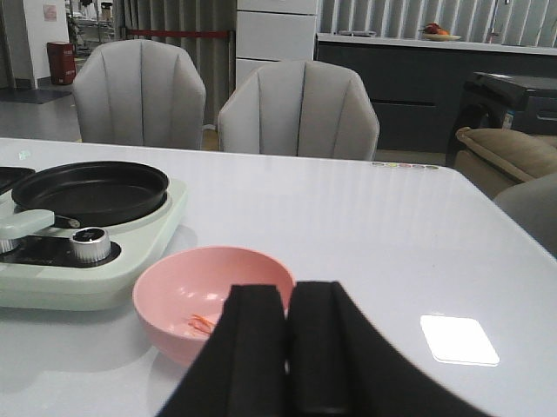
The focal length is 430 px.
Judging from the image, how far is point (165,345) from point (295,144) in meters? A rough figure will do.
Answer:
1.10 m
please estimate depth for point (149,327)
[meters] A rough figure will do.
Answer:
0.31 m
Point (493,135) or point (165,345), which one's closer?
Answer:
Point (165,345)
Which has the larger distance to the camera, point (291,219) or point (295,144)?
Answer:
Point (295,144)
